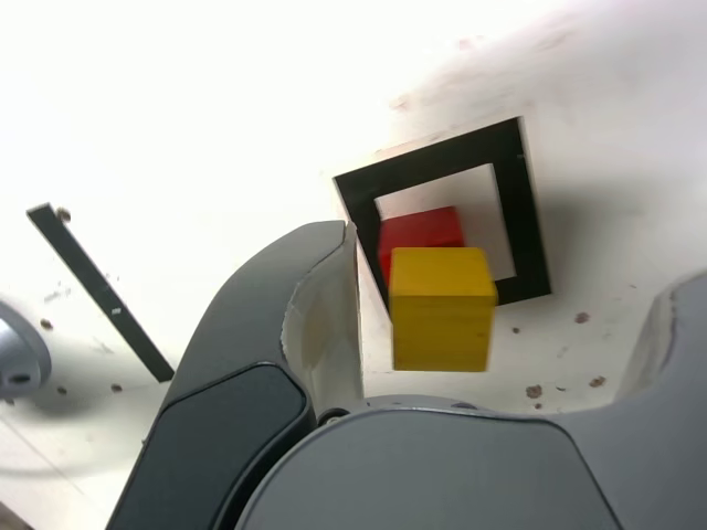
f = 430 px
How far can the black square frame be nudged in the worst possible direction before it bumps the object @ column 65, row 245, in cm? 17.2 cm.
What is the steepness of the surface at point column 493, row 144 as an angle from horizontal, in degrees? 0 degrees.
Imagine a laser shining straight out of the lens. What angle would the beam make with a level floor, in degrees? 59 degrees.
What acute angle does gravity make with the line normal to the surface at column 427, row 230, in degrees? 89 degrees.
